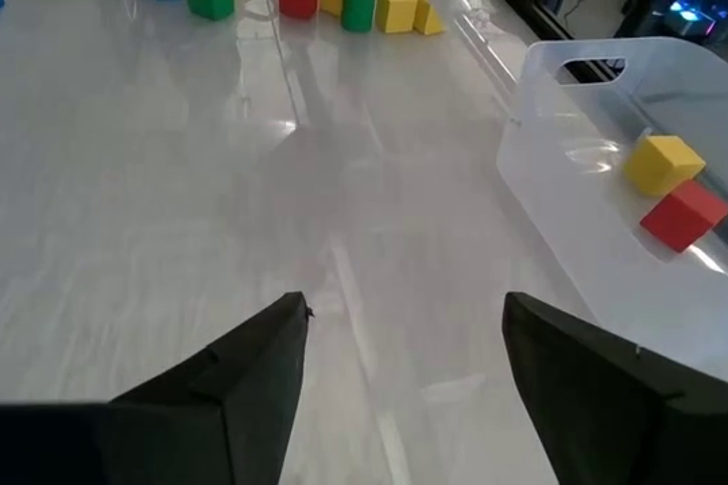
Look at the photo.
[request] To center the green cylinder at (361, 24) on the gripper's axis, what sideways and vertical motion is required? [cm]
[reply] 0.9 centimetres to the left / 10.5 centimetres up
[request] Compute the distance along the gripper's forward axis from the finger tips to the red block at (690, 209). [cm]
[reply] Approximately 16.1 centimetres
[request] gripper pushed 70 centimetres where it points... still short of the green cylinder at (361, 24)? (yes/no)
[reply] No
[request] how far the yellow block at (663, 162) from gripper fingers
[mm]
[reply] Approximately 285 millimetres
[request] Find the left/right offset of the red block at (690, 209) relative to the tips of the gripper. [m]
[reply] 0.192 metres to the right
